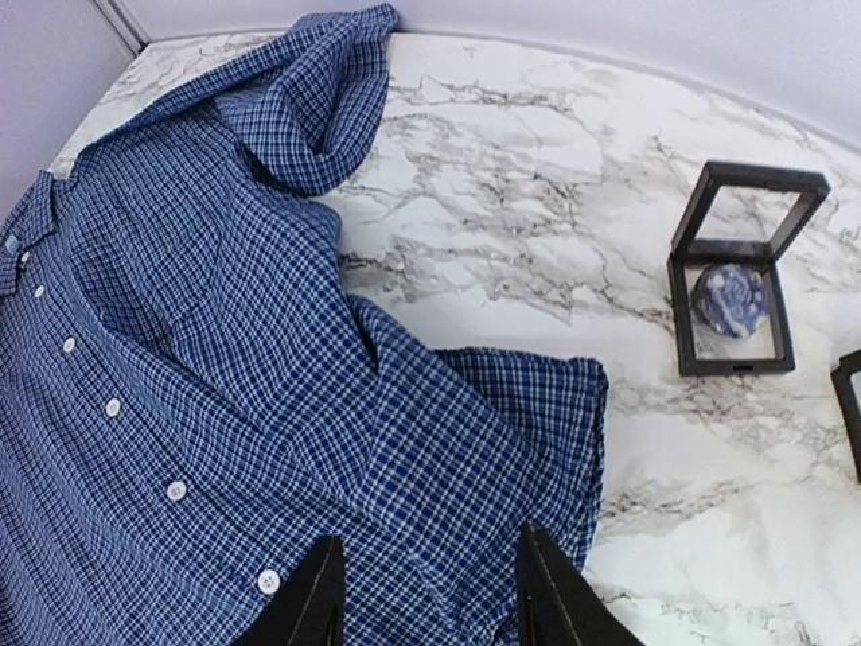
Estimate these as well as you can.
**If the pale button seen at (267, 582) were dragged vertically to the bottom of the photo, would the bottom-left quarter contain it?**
Yes

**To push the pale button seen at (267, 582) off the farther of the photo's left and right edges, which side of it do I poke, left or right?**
Left

